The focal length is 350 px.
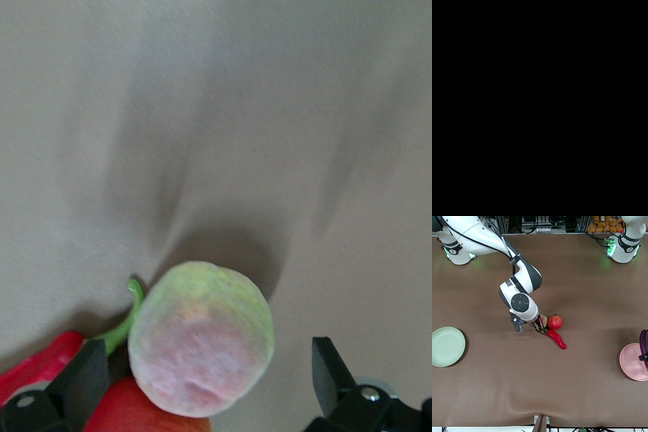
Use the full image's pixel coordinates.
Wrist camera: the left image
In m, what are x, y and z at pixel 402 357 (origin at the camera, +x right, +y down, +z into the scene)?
(0.132, 0.101, 0.239)

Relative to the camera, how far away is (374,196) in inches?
8.02

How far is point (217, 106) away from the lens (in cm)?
18.3

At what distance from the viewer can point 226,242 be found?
20.5 cm

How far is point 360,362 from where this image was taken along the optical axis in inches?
9.31

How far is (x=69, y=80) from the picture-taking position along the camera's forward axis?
17.5 centimetres

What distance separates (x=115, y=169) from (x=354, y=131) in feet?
0.44

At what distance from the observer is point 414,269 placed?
0.22 metres

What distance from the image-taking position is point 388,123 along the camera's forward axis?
192 mm

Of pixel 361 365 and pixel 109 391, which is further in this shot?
pixel 361 365

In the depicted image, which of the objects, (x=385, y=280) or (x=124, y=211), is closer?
(x=124, y=211)

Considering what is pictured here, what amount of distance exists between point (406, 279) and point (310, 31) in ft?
0.53

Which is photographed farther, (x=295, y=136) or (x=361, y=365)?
(x=361, y=365)

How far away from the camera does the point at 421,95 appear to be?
0.19m

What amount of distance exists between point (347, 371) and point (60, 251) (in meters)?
0.16

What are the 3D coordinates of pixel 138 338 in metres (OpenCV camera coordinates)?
(-0.037, 0.058, 0.166)

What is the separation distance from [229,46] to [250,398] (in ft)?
0.71
